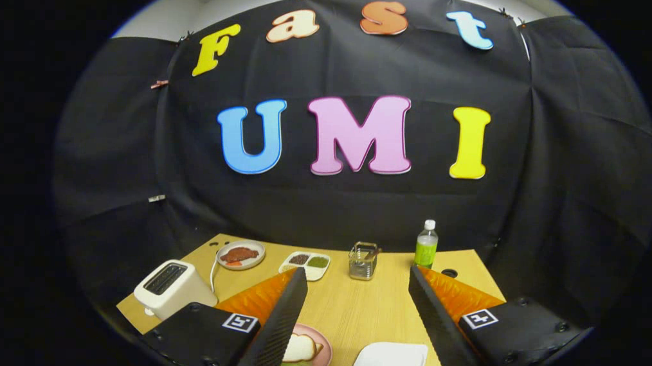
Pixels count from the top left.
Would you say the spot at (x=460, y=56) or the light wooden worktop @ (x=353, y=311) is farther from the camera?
The spot at (x=460, y=56).

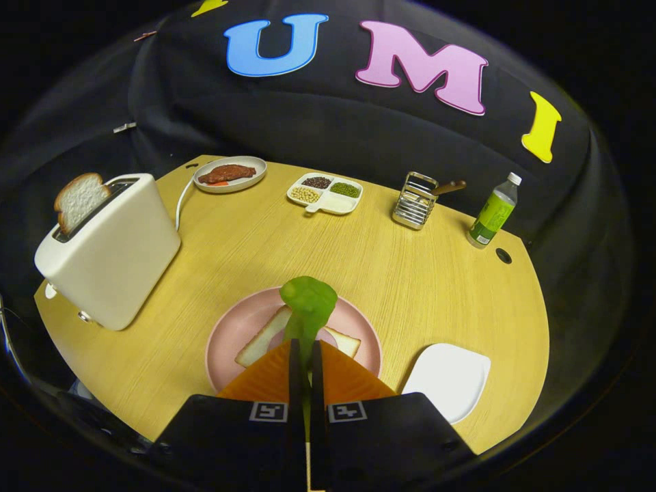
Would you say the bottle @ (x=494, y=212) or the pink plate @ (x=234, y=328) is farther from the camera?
The bottle.

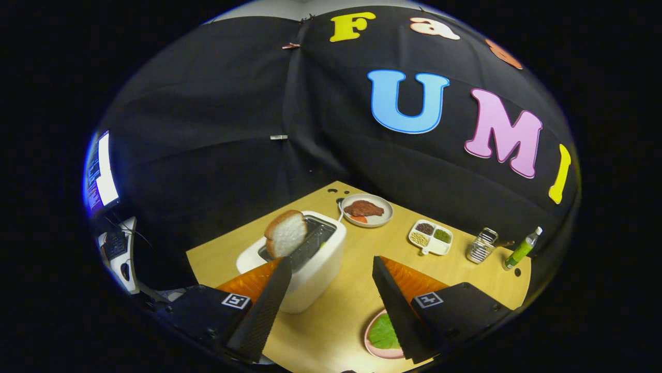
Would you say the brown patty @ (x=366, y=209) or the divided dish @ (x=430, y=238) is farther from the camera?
The brown patty.

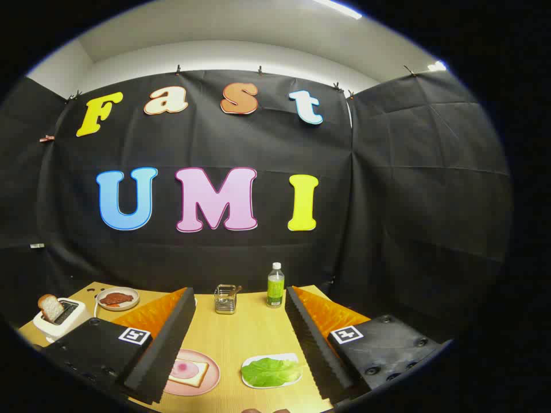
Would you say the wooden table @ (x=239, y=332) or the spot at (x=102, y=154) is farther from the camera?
The spot at (x=102, y=154).

